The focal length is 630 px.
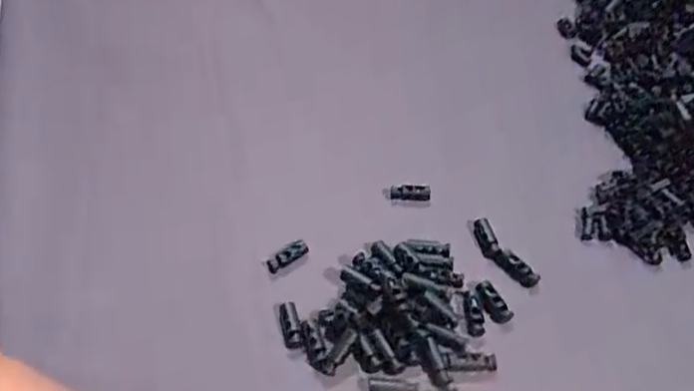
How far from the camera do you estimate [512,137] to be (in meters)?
0.519

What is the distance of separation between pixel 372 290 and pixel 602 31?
31.7 cm

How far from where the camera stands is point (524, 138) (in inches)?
20.48

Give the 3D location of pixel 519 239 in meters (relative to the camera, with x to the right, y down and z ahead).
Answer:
(0.158, 0.041, 0.581)

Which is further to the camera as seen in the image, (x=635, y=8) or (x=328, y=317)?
(x=635, y=8)

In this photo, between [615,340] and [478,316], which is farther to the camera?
[615,340]

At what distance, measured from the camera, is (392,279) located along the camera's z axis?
33.0 cm

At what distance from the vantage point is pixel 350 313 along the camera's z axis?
336mm

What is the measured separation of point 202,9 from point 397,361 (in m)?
0.504

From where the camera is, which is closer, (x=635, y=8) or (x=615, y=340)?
(x=635, y=8)

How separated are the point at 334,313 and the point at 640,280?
1.348ft

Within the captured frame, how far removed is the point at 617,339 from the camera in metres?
0.630

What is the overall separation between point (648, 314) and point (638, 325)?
0.015m

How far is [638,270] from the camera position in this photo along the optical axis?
618 millimetres

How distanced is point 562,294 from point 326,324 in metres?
0.360

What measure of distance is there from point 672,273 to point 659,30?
25.9 centimetres

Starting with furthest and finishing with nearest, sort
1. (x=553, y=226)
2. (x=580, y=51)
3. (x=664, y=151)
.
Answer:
(x=553, y=226) > (x=580, y=51) > (x=664, y=151)

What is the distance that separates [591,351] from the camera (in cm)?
62.9

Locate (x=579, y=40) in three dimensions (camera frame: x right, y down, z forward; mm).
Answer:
(187, -125, 507)

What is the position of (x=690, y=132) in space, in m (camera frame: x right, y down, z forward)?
(0.218, -0.040, 0.401)

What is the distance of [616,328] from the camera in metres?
0.629

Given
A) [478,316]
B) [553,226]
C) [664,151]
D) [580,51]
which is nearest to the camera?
[478,316]

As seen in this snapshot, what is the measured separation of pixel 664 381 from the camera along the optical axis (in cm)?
62.9
